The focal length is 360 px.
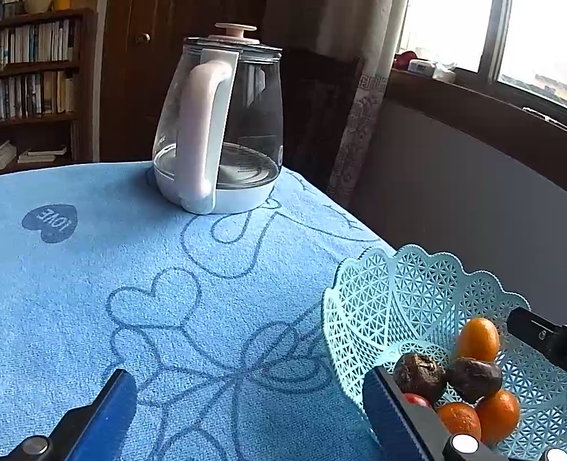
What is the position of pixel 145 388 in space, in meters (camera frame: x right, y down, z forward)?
(-0.082, 0.093, 0.186)

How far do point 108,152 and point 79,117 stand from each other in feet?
1.016

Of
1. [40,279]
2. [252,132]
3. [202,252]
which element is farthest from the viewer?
[252,132]

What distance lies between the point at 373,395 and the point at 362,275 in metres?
0.172

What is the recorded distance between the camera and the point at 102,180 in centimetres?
40.6

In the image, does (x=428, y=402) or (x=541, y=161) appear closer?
(x=428, y=402)

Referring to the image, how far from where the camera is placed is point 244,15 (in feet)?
5.402

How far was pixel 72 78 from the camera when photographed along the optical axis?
1406mm

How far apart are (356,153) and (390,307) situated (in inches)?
38.11

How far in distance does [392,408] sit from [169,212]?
0.330 meters

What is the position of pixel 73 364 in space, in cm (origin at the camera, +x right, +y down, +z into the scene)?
(-13.2, 8.2, 18.5)

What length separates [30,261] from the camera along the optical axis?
0.253 m

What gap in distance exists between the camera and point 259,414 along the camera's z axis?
0.189m

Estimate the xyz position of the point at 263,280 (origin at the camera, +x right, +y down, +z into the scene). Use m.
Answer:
(-0.017, 0.042, 0.299)

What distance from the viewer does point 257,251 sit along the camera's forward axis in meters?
0.335

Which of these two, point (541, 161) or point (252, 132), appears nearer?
point (252, 132)

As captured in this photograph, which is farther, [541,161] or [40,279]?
[541,161]

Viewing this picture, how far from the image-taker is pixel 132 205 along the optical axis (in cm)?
37.0

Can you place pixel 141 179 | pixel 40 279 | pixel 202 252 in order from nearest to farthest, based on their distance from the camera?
pixel 40 279 < pixel 202 252 < pixel 141 179

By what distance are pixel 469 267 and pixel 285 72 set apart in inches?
38.36

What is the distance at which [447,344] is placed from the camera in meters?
0.276

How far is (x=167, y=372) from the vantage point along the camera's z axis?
20.0 centimetres

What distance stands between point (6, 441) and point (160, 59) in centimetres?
190.3
